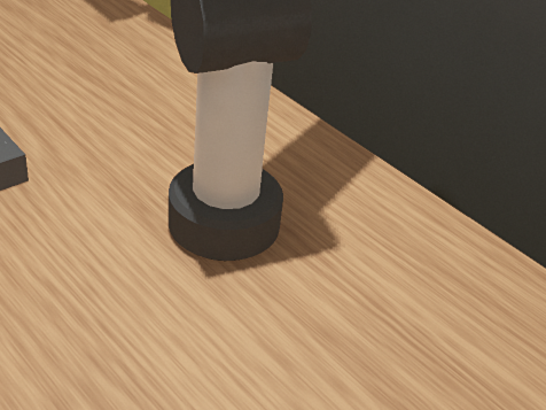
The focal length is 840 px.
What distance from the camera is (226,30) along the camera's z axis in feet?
1.52

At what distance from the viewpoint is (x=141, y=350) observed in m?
0.50

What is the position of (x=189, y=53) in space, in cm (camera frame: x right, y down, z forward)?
(-4.8, -8.8, 48.9)

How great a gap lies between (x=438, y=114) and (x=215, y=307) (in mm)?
484

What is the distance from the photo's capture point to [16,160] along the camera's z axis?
598mm

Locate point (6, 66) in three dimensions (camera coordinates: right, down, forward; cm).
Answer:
(-23.7, -12.3, 74.1)

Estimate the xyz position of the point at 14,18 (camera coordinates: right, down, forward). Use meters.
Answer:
(-0.251, -0.180, 0.811)

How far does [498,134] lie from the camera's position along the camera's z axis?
34.71 inches

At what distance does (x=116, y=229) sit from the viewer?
0.58m

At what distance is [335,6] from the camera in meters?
0.99

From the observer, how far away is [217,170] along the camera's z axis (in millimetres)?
538

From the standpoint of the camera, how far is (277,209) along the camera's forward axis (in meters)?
0.56

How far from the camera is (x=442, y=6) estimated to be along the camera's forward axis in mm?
878
